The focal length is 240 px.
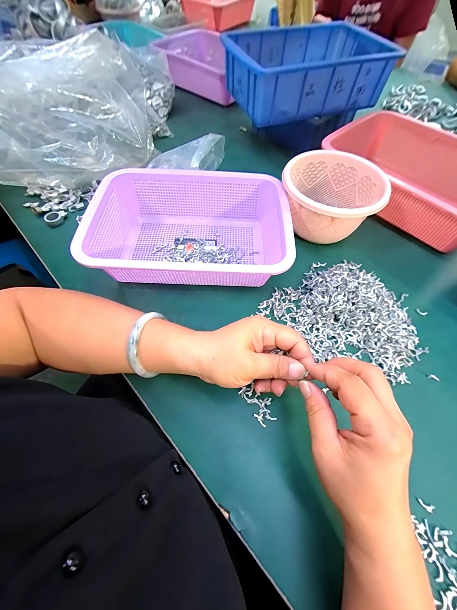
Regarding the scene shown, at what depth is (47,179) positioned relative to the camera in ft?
1.400

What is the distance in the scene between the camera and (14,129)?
43.7cm

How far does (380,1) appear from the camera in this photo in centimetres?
88.1

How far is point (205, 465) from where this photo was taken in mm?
242

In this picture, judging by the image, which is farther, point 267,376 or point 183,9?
point 183,9

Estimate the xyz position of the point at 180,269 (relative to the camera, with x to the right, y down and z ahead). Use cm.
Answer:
(-5.4, -4.0, 27.5)

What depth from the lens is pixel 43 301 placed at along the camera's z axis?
25.7cm

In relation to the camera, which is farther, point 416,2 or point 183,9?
point 183,9

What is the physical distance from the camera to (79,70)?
0.374 m

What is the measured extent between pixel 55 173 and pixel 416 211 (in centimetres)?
59.0

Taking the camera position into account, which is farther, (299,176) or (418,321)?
(299,176)

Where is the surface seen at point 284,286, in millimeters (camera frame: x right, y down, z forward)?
(82, -27, 356)

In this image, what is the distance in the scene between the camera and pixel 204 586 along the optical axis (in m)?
0.165

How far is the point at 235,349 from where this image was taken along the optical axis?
0.217 meters

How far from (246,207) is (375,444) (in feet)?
1.191

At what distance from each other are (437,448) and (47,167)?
0.654m

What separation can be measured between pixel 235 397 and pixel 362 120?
564 millimetres

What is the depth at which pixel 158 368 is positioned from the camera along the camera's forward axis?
0.249 metres

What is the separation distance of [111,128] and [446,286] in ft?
1.978

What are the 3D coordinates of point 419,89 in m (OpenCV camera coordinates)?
(0.558, -0.629, 0.716)

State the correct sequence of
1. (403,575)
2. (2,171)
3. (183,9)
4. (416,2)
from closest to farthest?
(403,575)
(2,171)
(416,2)
(183,9)

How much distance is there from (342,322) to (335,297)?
0.034m

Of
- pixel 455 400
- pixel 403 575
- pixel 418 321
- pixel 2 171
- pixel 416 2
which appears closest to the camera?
pixel 403 575
